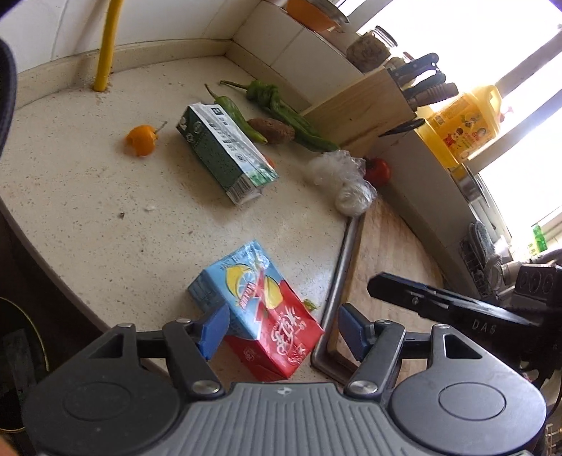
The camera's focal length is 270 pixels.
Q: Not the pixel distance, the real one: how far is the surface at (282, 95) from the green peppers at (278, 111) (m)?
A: About 0.156 m, straight-line.
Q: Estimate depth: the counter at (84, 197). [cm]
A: It's about 19.4 cm away.
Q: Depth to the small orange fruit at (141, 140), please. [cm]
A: It's about 24.5 cm away.
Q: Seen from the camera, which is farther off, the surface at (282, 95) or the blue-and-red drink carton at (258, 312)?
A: The surface at (282, 95) is more distant.
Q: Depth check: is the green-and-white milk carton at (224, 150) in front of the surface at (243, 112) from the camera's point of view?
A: yes
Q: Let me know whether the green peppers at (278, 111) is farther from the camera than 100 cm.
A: no
